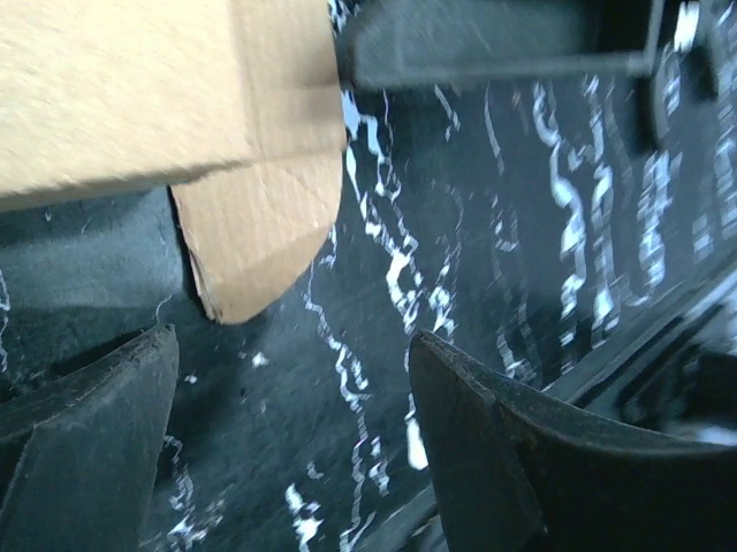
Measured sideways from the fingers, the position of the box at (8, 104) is 1.7 inches to the left.
